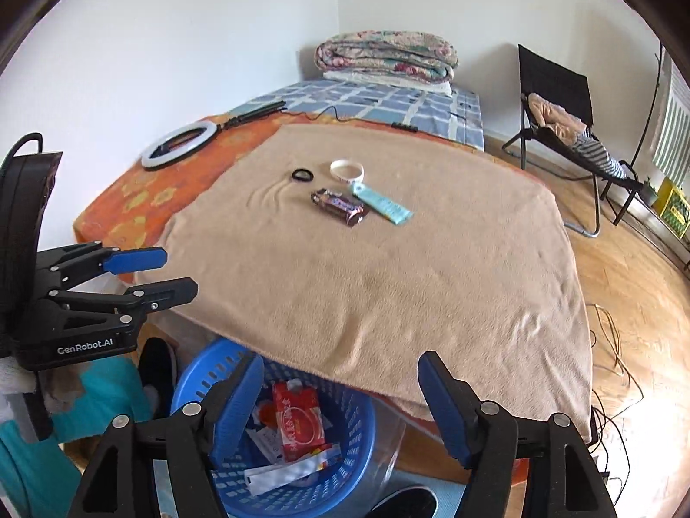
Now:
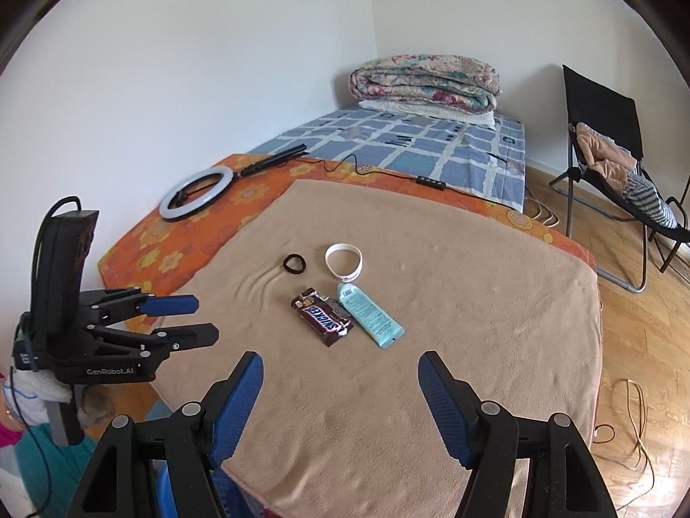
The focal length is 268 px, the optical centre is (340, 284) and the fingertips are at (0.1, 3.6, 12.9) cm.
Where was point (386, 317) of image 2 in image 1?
[395, 205]
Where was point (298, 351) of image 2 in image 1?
[324, 232]
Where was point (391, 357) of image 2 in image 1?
[407, 231]
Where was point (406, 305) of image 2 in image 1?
[408, 198]
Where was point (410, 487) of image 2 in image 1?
[458, 332]
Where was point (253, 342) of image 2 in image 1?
[275, 233]
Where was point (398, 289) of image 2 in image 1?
[398, 188]
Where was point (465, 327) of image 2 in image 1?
[459, 214]
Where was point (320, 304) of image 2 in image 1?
[336, 197]
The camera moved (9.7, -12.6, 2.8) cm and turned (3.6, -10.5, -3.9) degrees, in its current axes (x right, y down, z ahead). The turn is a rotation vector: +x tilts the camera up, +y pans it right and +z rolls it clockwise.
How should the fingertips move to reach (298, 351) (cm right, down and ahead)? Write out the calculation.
Same point in image 1: (324, 232)
Lens distortion: small
With the camera's turn undone = (324, 232) rotated by (-3.6, 10.5, 3.9) degrees = (376, 250)
Parallax in y = 250 − 351 = -101 px
Pixels from centre = 250 − 284 = -34 px
Depth = (focal length × move down − pixels from centre × move ahead) ÷ parallax = (268 × (-12.6) − (-34) × 2.8) ÷ (-101) = (-3376.8 − (-95.2)) ÷ (-101) = -3281.6 ÷ (-101) = 32.5 cm
Right of the camera ≈ -5.3 cm
Down from the camera ≈ 8.3 cm
From the fingertips = (right, down, depth) − fingertips = (-5.3, 8.3, 32.5) − (0.1, 3.6, 12.9) = (-5.4, 4.7, 19.6) cm
If I closed now, would that point be between the fingertips? no
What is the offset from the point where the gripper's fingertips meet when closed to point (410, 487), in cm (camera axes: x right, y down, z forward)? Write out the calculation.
Same point in image 1: (458, 332)
Lens distortion: too large to triangulate
Depth ≈ 20.3 cm
Right of the camera ≈ 7.0 cm
Down from the camera ≈ 20.1 cm
From the fingertips = (right, down, depth) − fingertips = (7.0, 20.1, 20.3) − (0.1, 3.6, 12.9) = (6.9, 16.5, 7.4) cm
If I closed now, would that point be between the fingertips? no
